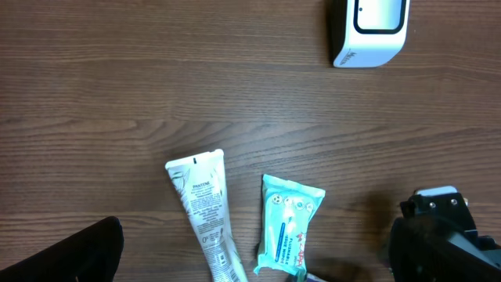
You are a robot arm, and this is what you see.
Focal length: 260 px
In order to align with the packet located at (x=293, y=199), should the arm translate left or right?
right
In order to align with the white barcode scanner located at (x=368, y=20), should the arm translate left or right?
right
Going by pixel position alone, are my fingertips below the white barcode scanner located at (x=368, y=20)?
yes
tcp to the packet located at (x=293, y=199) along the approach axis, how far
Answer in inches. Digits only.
7
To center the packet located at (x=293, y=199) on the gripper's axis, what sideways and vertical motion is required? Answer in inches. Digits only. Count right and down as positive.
(2, 5)
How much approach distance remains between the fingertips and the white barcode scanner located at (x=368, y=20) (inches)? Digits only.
12
